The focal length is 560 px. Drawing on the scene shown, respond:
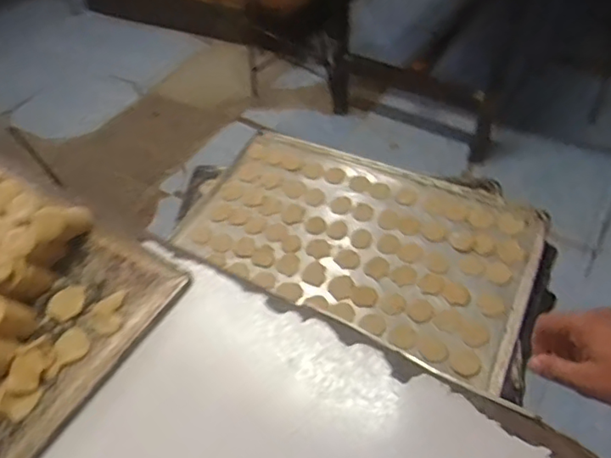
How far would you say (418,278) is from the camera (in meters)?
0.71

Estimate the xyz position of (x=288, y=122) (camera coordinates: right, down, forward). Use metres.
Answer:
(-0.056, -0.358, 1.882)

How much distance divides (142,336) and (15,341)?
0.10 metres

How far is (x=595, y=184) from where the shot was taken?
161.5 centimetres

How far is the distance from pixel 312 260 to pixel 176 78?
150.2cm

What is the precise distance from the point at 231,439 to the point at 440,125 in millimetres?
1652

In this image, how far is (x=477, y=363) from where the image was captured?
24.79 inches

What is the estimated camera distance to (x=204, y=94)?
202.0 cm

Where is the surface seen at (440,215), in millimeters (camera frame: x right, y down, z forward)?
(182, -19, 759)

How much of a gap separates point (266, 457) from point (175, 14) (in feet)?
7.87

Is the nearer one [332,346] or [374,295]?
[332,346]

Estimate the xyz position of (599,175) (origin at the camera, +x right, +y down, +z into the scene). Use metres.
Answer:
(0.838, -0.154, 1.597)

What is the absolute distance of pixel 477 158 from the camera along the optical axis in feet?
5.98

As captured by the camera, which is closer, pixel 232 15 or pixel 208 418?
pixel 208 418

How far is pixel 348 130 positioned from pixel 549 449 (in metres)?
1.51

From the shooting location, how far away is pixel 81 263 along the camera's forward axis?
52.4 centimetres

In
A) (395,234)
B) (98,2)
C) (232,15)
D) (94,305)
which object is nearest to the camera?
(94,305)

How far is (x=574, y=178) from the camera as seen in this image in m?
1.66

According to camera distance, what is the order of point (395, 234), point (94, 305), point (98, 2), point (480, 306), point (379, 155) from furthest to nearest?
point (98, 2) → point (379, 155) → point (395, 234) → point (480, 306) → point (94, 305)

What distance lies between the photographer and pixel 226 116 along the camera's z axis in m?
1.98

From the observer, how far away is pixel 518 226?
74.8 centimetres

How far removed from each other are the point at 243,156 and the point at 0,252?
1.405 ft

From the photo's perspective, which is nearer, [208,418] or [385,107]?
[208,418]
